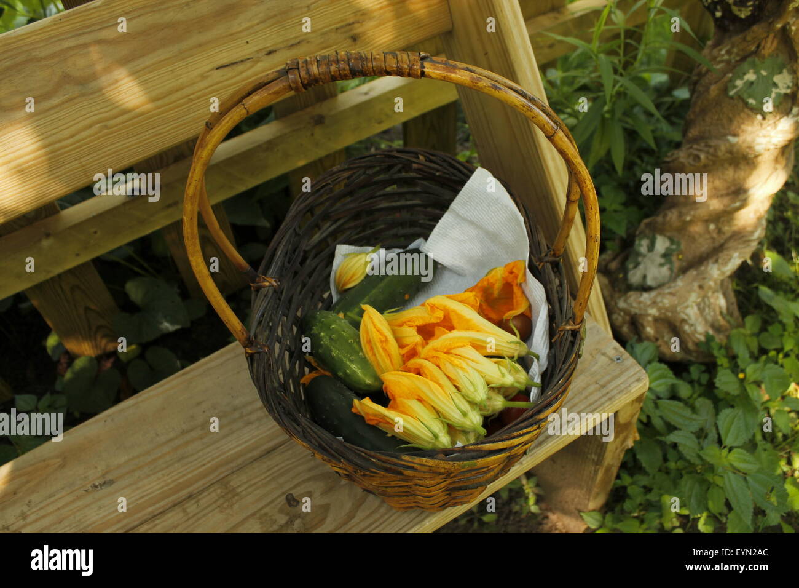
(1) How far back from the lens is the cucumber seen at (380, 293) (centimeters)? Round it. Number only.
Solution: 94
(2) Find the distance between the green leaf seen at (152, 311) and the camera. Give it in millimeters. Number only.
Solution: 1163
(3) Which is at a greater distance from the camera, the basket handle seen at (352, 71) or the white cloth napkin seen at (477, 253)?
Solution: white cloth napkin
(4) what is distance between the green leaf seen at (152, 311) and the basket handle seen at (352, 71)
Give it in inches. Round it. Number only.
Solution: 22
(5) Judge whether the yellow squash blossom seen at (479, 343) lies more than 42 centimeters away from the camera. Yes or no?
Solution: yes
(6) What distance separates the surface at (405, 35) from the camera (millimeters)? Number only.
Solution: 938
